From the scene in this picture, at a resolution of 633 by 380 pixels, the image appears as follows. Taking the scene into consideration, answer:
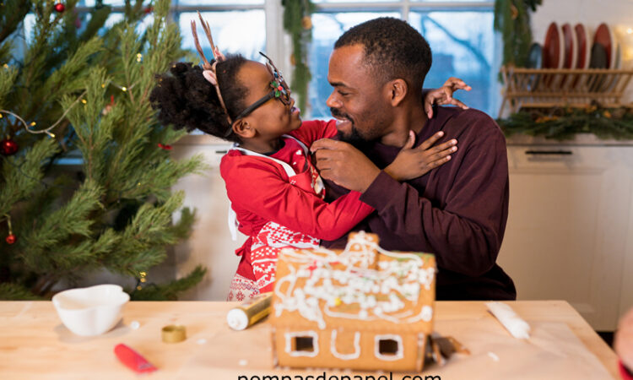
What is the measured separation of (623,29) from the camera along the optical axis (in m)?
2.70

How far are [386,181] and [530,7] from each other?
196 centimetres

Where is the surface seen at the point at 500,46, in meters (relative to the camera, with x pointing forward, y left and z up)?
(2.81, -1.02, 0.80)

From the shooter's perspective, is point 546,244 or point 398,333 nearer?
point 398,333

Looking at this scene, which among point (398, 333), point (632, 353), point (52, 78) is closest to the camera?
point (632, 353)

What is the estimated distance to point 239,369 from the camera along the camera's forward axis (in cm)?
80

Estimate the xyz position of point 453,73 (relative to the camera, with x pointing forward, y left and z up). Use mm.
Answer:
(2916, -787, 671)

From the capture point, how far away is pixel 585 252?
2.59 meters

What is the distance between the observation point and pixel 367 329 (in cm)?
75

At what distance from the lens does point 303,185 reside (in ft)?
4.65

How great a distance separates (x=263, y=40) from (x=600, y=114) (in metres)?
1.77

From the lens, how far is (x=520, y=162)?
8.20 ft

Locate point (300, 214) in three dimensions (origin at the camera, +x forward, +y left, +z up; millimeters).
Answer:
(1307, 42, -64)

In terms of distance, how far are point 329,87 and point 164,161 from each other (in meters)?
1.17

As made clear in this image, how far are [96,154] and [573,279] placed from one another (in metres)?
2.35

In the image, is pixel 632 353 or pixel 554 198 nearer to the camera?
pixel 632 353

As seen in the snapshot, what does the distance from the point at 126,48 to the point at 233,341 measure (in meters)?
1.39

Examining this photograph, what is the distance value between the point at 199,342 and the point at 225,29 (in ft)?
7.57

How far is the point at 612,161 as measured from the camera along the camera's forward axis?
8.18 ft

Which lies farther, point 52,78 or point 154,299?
point 154,299

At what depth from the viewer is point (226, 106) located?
4.76 feet

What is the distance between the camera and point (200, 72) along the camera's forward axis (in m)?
1.45

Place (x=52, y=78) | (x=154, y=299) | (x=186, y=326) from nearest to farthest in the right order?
(x=186, y=326)
(x=52, y=78)
(x=154, y=299)
